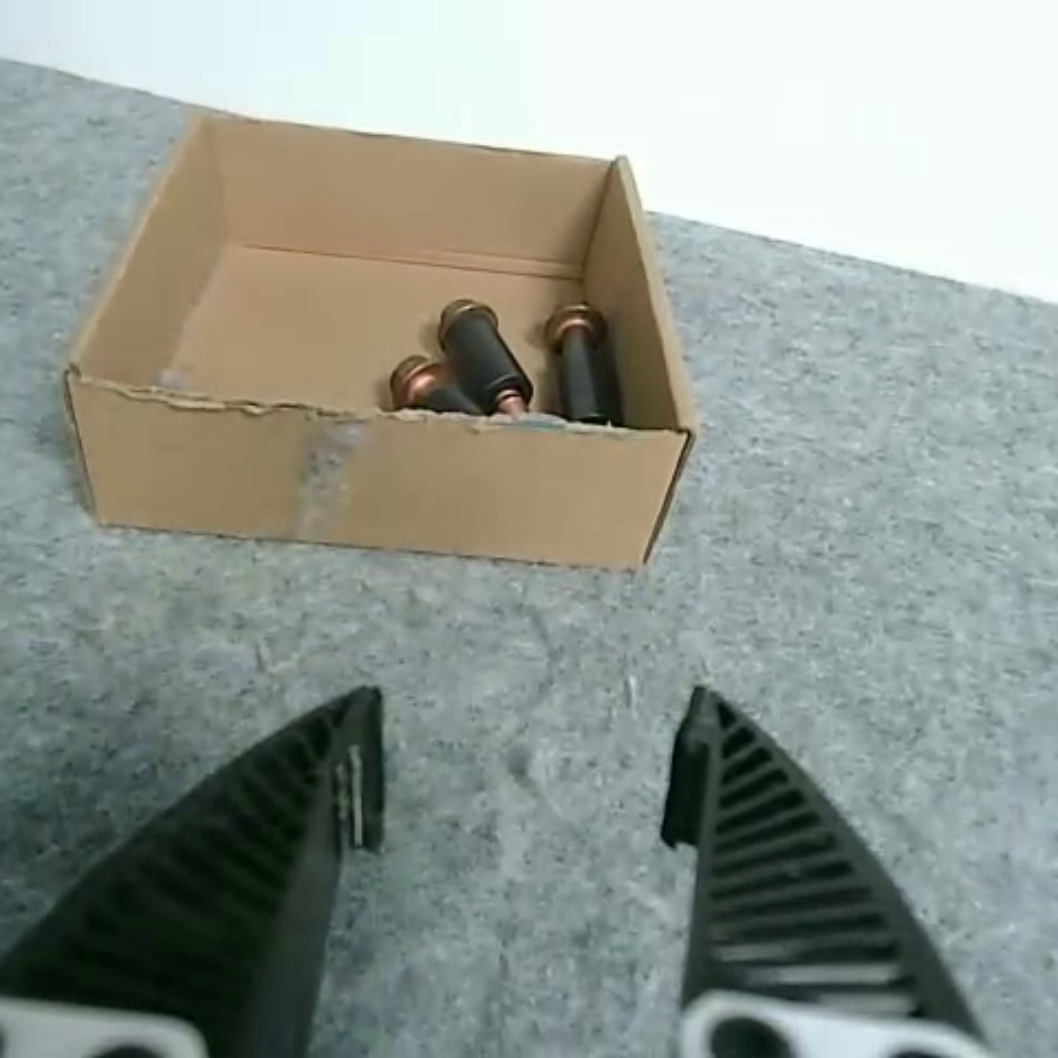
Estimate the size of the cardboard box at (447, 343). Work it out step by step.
Physical size ≈ 14.9 cm
Endpoints: (92, 313), (681, 364)
Size in pixels = sqrt((681 - 92)^2 + (364 - 313)^2) = 591 px
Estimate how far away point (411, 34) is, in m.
0.415
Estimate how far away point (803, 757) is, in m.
0.236
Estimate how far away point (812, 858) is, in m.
0.095
